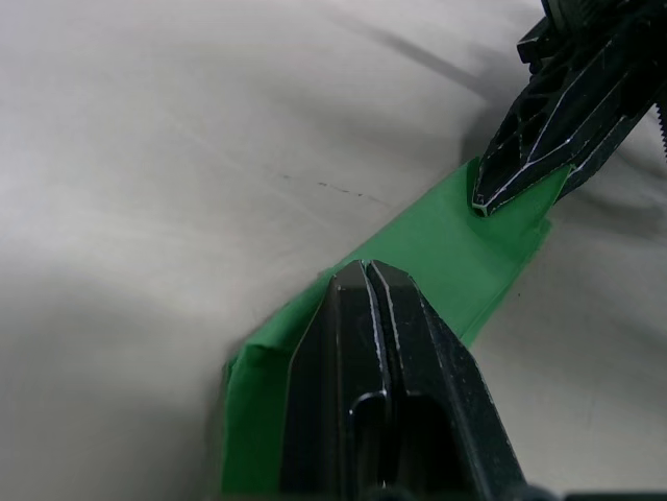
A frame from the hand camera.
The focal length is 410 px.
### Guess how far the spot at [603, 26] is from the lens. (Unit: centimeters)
About 12.2 cm.

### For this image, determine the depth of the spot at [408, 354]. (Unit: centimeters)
About 6.4 cm.

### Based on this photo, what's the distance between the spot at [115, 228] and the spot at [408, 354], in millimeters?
About 72 mm.

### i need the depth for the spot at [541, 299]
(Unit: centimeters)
About 11.7 cm.

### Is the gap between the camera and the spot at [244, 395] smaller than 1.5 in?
Nope.

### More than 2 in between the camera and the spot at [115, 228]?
Yep.

